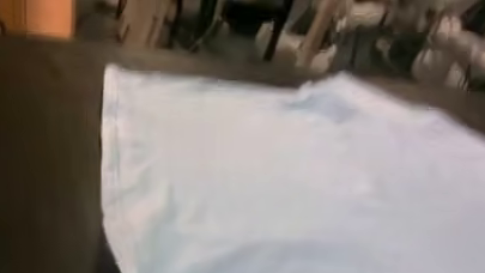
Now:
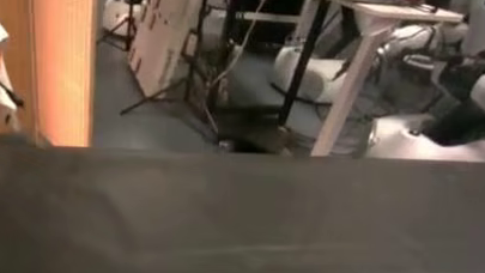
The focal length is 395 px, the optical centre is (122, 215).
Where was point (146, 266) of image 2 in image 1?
[65, 87]
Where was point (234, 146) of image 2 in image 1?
hidden
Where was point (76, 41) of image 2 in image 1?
out of view
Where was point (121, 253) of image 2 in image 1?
[51, 80]
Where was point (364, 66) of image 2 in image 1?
[318, 36]
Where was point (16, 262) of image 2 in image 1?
out of view
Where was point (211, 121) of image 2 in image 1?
hidden
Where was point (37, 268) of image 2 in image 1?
out of view
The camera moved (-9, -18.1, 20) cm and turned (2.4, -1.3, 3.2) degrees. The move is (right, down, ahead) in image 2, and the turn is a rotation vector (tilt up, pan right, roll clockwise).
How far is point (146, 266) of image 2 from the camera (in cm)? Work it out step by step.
Same point in image 1: (65, 87)
Lens distortion: small
Corrected for the turn = (65, 87) rotated by (-2.4, 1.3, -3.2) degrees = (68, 108)
Shift in y = 108 - 266 = -158 px
Pixels from centre = 108 - 215 = -107 px
Depth = (focal length * move down - pixels from centre * move ahead) / shift = (395 * (-18.1) - (-107) * 20) / (-158) = (-7149.5 - (-2140)) / (-158) = -5009.5 / (-158) = 31.7 cm
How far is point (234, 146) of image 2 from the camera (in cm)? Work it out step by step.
Same point in image 1: hidden, so can't triangulate
Depth ~ 208.6 cm
